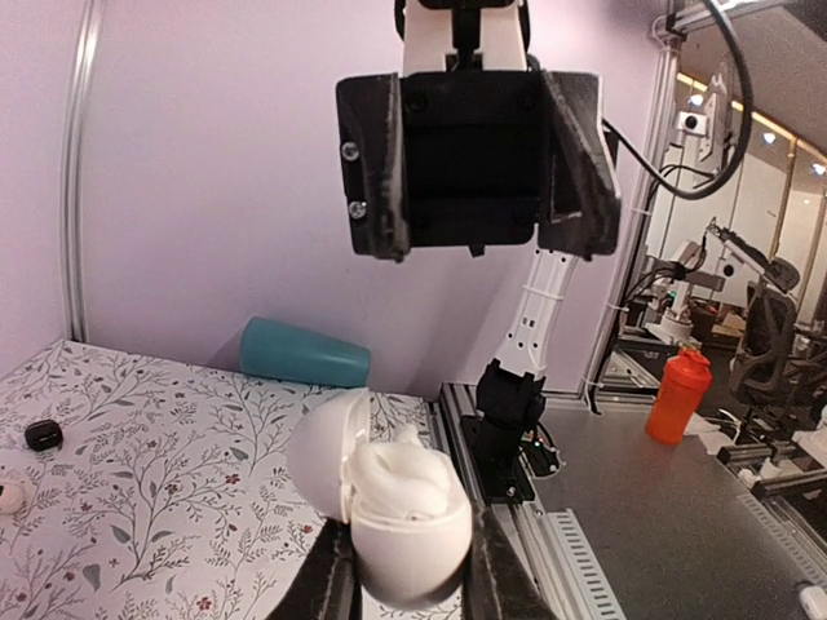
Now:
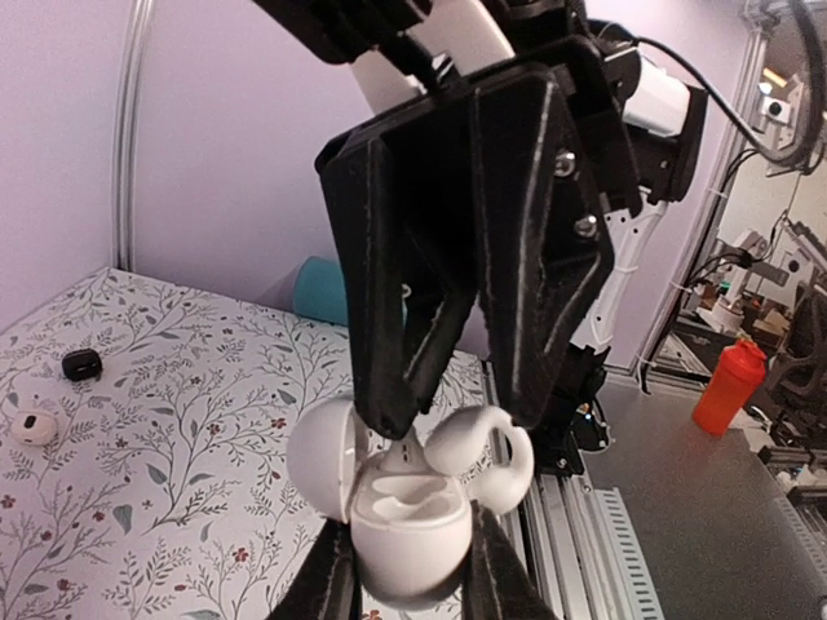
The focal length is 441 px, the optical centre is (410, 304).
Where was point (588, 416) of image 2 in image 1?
[537, 443]
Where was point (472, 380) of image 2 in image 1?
[418, 422]
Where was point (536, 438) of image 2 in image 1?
[485, 470]
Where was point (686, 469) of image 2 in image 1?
[642, 481]
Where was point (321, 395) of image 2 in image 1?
[271, 450]
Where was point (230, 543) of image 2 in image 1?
[194, 593]
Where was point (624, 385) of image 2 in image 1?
[573, 409]
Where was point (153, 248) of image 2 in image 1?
[104, 320]
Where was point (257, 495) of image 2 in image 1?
[216, 547]
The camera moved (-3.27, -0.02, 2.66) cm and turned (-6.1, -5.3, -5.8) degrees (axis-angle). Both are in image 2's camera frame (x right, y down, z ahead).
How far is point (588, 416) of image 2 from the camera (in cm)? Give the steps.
Match in image 1: (537, 443)
Lens distortion: too large to triangulate
Estimated depth ≈ 61.1 cm
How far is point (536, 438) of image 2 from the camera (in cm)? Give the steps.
Match in image 1: (485, 470)
Lens distortion: too large to triangulate
Estimated depth ≈ 52.7 cm
